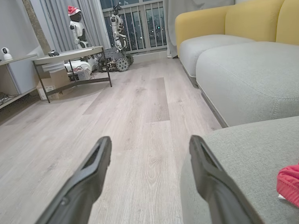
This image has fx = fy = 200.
The estimated depth of the point at column 45, row 166 from the camera is 1.05 m.
The distance from the camera to the grey seat at pixel column 252, row 153 is 0.34 m.
The segment joining the grey seat at pixel column 252, row 153 and the yellow-backed sofa at pixel column 292, row 19 has a length of 1.35 m.
Seen from the camera, the yellow-backed sofa at pixel column 292, row 19 lies at a depth of 1.26 m.
The distance from the camera to the point at column 202, row 78 is 1.39 m.
